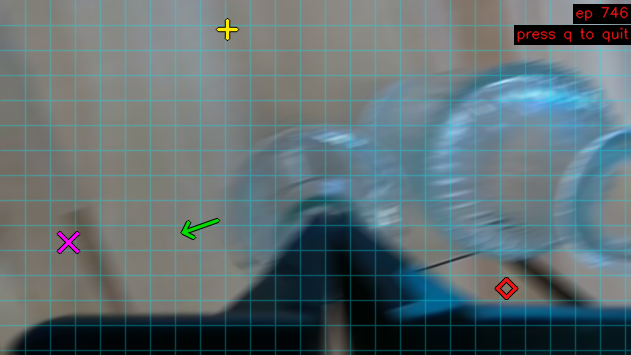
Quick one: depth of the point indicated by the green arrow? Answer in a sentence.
In camera coordinates, the point indicated by the green arrow has a depth of 0.203 m.
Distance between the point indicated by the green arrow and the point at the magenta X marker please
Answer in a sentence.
The distance separating the point indicated by the green arrow and the point at the magenta X marker is roughly 0.098 m.
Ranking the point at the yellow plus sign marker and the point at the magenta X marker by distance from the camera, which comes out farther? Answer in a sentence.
Of the point at the yellow plus sign marker and the point at the magenta X marker, the more remote from the camera is the point at the magenta X marker.
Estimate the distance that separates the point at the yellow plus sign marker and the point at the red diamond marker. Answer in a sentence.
The distance separating the point at the yellow plus sign marker and the point at the red diamond marker is roughly 0.239 m.
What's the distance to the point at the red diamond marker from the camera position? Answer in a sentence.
The distance from the camera to the point at the red diamond marker comes out to 0.275 m.
